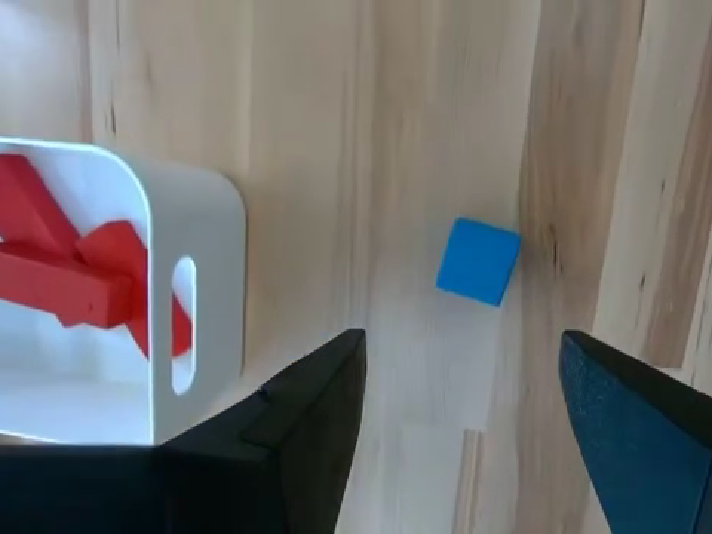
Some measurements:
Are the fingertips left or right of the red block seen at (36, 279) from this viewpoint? right
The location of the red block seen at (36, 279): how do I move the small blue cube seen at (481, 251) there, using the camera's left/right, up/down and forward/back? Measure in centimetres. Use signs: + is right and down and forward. (-21.6, 1.3, 2.9)
